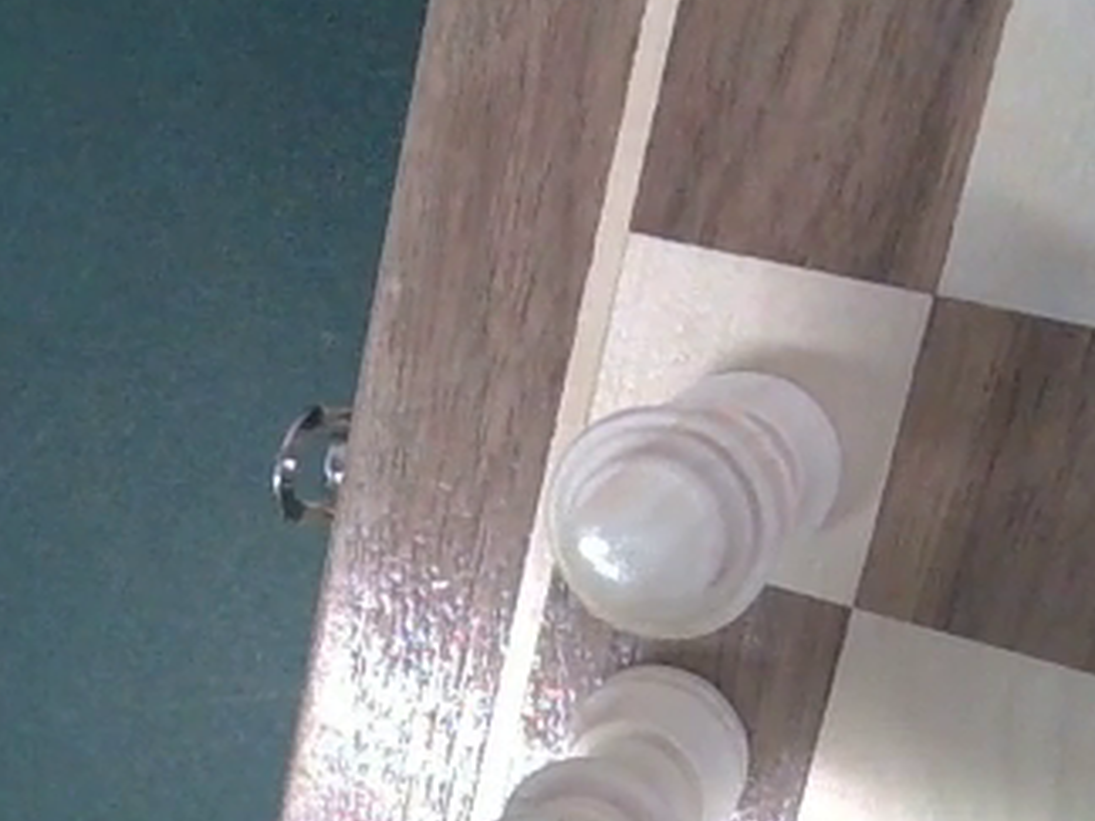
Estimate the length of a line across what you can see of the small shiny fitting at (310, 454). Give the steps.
Actual size ≈ 1.4 cm
Edge pixels: (304, 523), (315, 405)
Size in the image = √((315 - 304)² + (523 - 405)²) = 119 px
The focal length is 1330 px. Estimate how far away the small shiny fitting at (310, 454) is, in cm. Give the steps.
Distance from the camera = focal length · actual size / size in the image = 1330 · 1.4 / 119 = 15.6 cm
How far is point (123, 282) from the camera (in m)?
0.18
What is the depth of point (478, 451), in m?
0.14
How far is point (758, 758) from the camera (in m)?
0.13
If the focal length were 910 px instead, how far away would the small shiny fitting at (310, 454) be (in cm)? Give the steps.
Distance from the camera = focal length · actual size / size in the image = 910 · 1.4 / 119 = 10.7 cm
